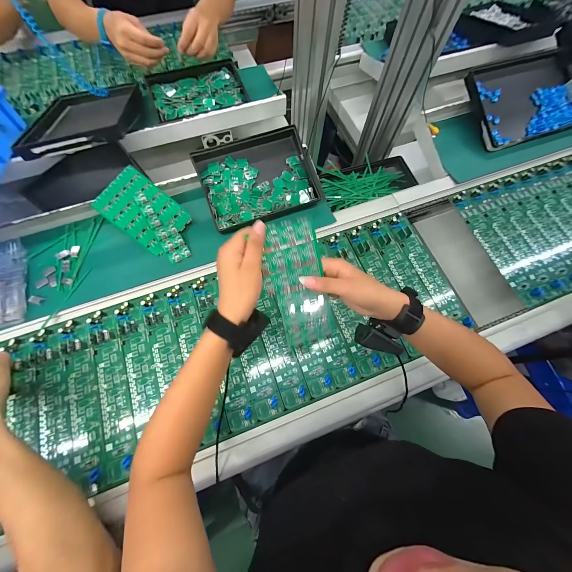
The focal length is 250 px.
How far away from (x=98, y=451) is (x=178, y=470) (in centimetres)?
25.9

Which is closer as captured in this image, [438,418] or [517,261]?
[517,261]

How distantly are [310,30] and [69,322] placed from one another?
0.683m

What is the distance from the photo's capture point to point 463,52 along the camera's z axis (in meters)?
0.802

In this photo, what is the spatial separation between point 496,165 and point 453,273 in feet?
1.153

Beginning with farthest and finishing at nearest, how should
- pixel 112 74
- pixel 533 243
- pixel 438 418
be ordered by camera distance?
1. pixel 438 418
2. pixel 112 74
3. pixel 533 243

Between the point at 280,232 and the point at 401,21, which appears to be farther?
the point at 401,21

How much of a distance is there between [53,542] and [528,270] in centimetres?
95.0

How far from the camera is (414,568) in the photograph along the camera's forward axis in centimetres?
26.9

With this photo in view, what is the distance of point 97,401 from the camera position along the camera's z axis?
43.9cm

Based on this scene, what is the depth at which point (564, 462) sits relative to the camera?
0.778 feet

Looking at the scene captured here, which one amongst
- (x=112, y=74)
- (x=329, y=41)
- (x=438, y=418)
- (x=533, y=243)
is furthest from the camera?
(x=438, y=418)

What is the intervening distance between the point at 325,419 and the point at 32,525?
0.404 m

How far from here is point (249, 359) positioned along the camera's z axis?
0.461 metres

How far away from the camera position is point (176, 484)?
0.256 m

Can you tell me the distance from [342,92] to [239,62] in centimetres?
43.8

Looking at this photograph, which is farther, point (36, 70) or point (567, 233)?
point (36, 70)

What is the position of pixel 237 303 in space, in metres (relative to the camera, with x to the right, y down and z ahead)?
(-0.055, 0.020, 0.280)

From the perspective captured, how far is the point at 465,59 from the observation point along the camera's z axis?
31.14 inches

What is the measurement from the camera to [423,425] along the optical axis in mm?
1173

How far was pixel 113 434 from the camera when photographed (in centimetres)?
42.1

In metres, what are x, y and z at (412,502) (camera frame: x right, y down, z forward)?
(0.151, 0.259, 0.297)

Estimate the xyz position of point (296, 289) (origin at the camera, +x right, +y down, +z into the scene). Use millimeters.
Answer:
(14, 4, 325)
